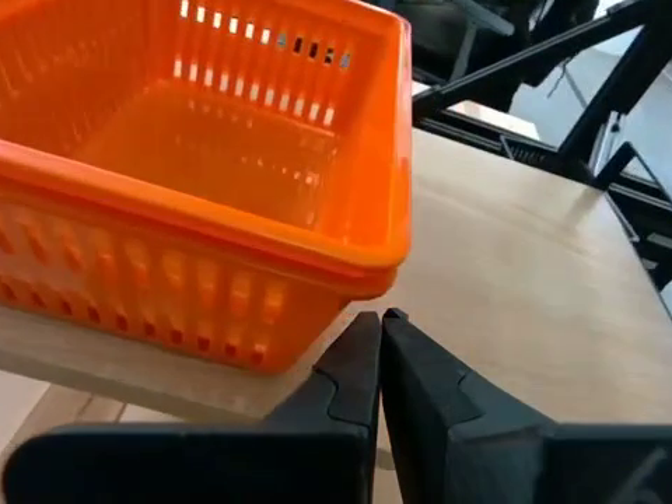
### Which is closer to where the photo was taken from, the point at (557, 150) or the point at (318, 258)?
The point at (318, 258)

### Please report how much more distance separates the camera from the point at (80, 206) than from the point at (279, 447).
0.052 m

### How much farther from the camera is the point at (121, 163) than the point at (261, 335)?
0.083 m

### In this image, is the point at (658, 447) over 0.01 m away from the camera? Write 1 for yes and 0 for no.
1

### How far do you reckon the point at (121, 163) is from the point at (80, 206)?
0.122 m

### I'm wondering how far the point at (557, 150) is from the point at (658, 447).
0.631 m

